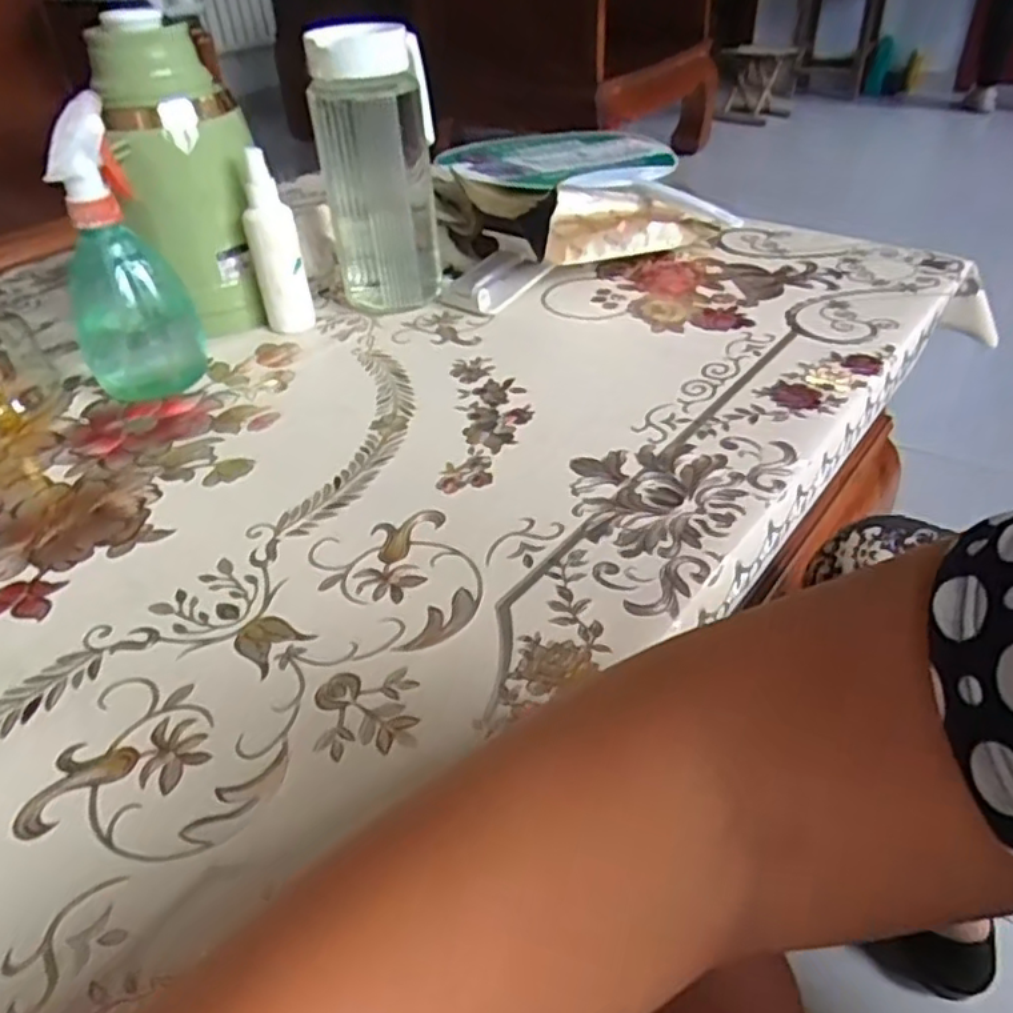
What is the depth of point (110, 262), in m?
0.500
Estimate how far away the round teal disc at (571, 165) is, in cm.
74.2
